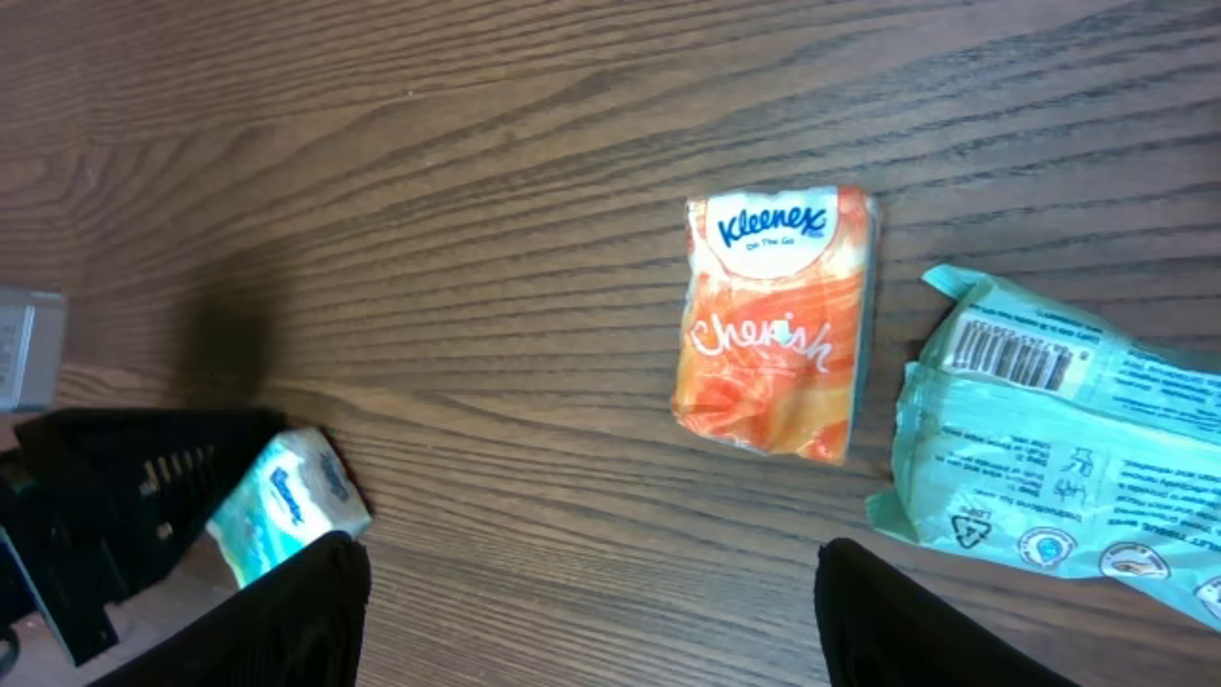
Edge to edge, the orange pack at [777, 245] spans 5.1 cm.
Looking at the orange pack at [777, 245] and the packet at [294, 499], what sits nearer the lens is the orange pack.
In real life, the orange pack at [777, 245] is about 7.4 cm long.
